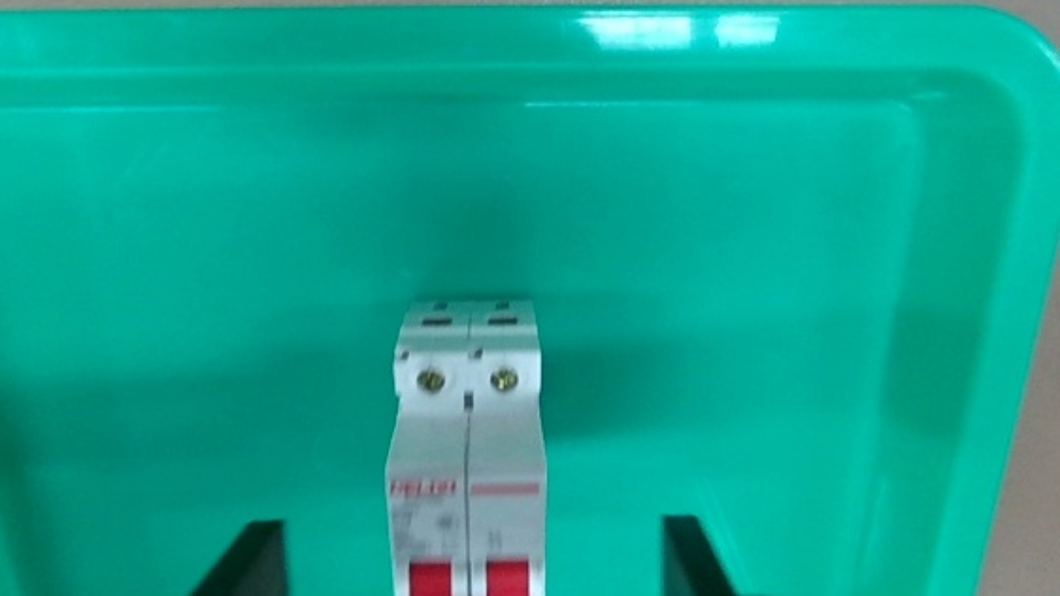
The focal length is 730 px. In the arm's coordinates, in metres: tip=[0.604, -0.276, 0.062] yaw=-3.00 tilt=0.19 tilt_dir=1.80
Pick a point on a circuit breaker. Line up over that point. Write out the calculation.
Circuit breaker: pixel (464, 480)
Where the gripper would land: (473, 536)
Gap right in the picture ≈ -0.001 m
Gap up in the picture ≈ 0.014 m
Picture right, in the arm's axes = (cos(yaw), sin(yaw)) = (cos(-3.00), sin(-3.00)) = (-0.990, -0.141)
Picture up, in the arm's axes = (-sin(yaw), cos(yaw)) = (0.141, -0.990)
Move = gap right × picture right + gap up × picture up = -0.001 × (-0.990, -0.141) + 0.014 × (0.141, -0.990) = (0.003, -0.014) m
New position = tip + move = (0.604, -0.276) + (0.003, -0.014) = (0.607, -0.290) m
Distance to move = √(0.003² + (-0.014)²) = 0.014 m
Lined up before the move (within 0.02 m)? 0.014 < 0.02, so yes
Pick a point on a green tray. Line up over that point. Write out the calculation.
Green tray: pixel (481, 36)
Where the gripper would land: (473, 536)
Gap right in the picture ≈ 0.004 m
Gap up in the picture ≈ 0.107 m
Picture right, in the arm's axes = (cos(yaw), sin(yaw)) = (cos(-3.00), sin(-3.00)) = (-0.990, -0.141)
Picture up, in the arm's axes = (-sin(yaw), cos(yaw)) = (0.141, -0.990)
Move = gap right × picture right + gap up × picture up = 0.004 × (-0.990, -0.141) + 0.107 × (0.141, -0.990) = (0.011, -0.106) m
New position = tip + move = (0.604, -0.276) + (0.011, -0.106) = (0.615, -0.382) m
Distance to move = √(0.011² + (-0.106)²) = 0.107 m
Lined up before the move (within 0.02 m)? 0.107 ≥ 0.02, so no
